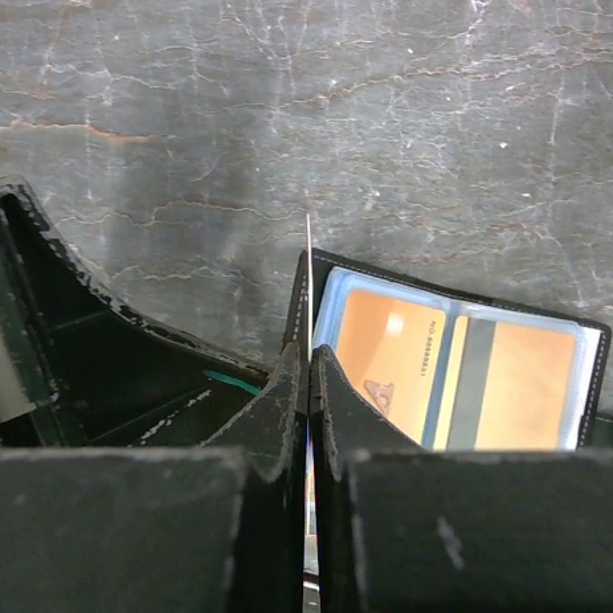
Is the black card holder at (603, 430) positioned less than 20 centimetres from the arm's fingertips?
=> Yes.
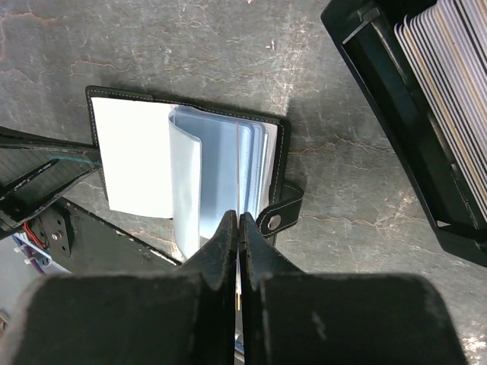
Is the card holder at (256, 136) positioned less than 3.6 centimetres from the arm's fingertips?
=> No.
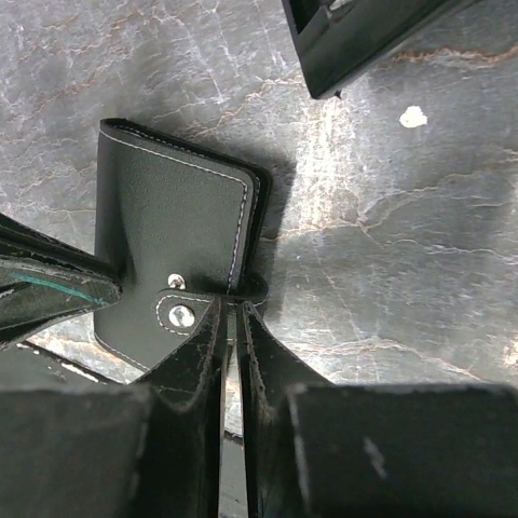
Is the black card holder at (181, 205) positioned less than 2 centimetres from the arm's fingertips?
=> No.
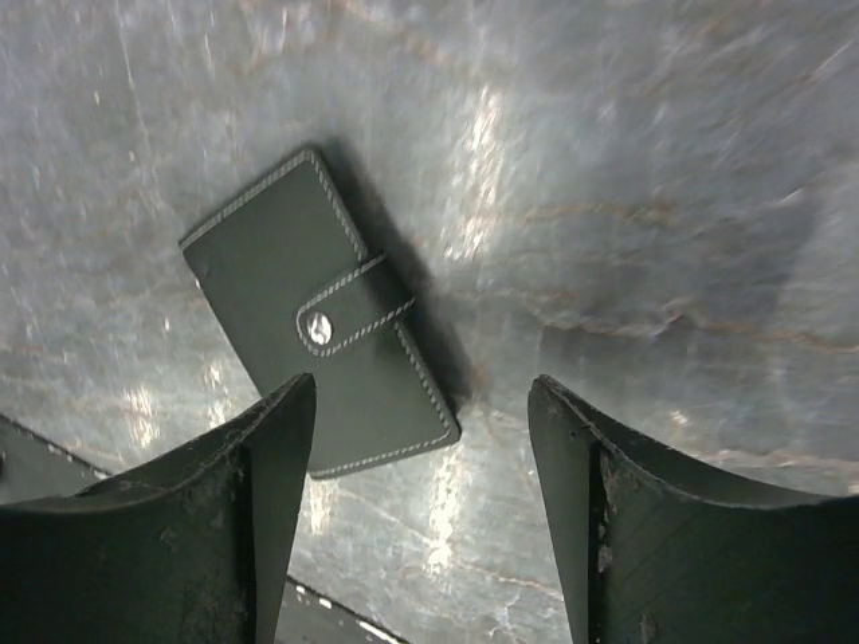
Is the black card holder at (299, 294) positioned less than 10 centimetres from the arm's fingertips?
=> Yes.
